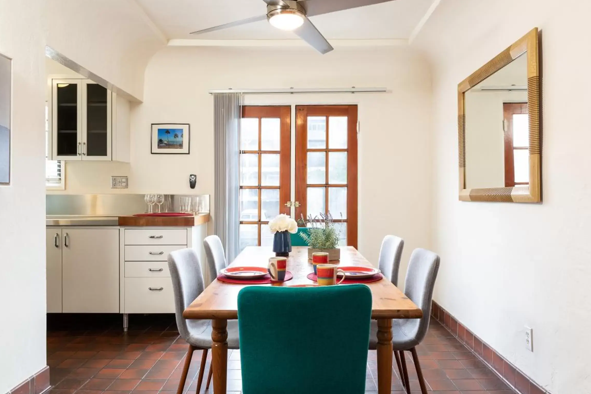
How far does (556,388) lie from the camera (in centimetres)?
213

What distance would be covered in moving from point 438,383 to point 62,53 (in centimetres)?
312

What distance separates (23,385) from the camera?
2.37m

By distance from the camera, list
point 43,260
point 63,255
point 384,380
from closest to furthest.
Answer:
point 384,380 → point 43,260 → point 63,255

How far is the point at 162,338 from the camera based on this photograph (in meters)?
3.50

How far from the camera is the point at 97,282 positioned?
370 cm

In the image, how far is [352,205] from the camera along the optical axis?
4409 mm

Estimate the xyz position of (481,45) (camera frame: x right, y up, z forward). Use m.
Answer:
(1.30, 1.06, 3.04)

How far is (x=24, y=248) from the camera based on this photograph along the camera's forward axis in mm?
2423

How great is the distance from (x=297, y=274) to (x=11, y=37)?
193 centimetres

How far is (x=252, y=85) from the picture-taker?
4361mm

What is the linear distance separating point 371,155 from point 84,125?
2.71 m

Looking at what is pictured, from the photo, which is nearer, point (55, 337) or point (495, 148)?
point (495, 148)

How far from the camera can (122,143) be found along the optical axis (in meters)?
4.20

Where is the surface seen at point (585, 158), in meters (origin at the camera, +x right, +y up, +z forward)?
(1.29, 0.17, 1.92)

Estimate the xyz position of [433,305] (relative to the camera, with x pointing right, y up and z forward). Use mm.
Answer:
(1337, -1056, 4201)

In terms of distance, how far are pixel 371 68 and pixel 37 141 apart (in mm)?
3022

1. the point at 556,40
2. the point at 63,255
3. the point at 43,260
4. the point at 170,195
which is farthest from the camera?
the point at 170,195

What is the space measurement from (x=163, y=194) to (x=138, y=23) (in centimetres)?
162

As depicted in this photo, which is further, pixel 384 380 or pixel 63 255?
pixel 63 255

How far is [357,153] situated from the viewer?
440 centimetres

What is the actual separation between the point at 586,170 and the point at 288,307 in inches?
58.8

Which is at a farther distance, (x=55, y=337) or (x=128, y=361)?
(x=55, y=337)
